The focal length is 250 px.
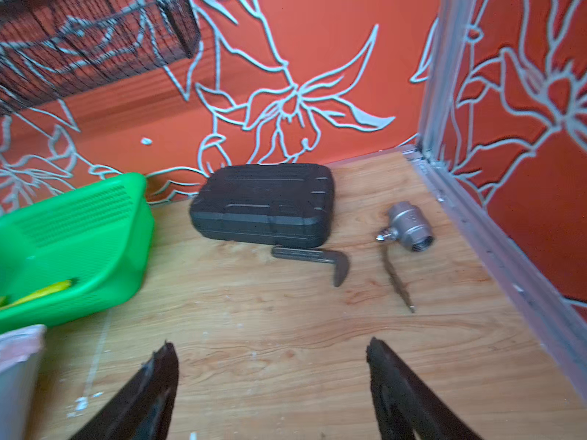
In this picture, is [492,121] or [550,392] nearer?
[550,392]

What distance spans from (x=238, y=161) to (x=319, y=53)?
10.00 inches

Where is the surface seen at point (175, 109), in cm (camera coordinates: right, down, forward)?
(-23.1, -20.1, 45.6)

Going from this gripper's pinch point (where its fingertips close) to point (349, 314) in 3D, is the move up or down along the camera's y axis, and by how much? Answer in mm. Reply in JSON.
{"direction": "down", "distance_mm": 65}

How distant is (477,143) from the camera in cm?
43.6

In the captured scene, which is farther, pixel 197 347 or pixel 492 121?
pixel 492 121

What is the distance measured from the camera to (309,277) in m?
0.37

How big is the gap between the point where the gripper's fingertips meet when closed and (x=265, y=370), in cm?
23.9

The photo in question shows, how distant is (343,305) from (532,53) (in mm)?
367

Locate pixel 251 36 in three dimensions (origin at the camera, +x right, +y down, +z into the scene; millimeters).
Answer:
(-71, -283, 395)

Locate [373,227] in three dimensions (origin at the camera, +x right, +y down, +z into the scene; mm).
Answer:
(126, 11, 408)

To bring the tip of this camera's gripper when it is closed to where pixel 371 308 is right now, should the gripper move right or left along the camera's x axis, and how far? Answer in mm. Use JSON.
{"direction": "right", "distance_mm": 107}

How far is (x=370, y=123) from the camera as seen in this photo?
1.712ft

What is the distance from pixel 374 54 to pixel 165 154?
0.45 metres

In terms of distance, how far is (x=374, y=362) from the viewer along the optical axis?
0.303 feet

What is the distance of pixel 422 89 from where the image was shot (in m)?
0.49

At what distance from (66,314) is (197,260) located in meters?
0.21

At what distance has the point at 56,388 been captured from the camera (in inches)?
12.69

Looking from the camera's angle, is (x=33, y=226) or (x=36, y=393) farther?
(x=33, y=226)

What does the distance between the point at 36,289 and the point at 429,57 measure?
0.83 m

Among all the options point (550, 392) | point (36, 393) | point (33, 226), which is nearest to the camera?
point (550, 392)

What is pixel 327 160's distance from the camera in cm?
56.5

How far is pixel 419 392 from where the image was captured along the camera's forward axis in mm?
72

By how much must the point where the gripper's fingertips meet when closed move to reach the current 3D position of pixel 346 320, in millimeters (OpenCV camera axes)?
(74, 71, 228)

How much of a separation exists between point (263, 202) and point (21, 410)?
0.38 meters

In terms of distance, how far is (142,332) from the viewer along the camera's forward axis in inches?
14.02

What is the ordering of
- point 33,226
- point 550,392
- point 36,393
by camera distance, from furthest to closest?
point 33,226, point 36,393, point 550,392
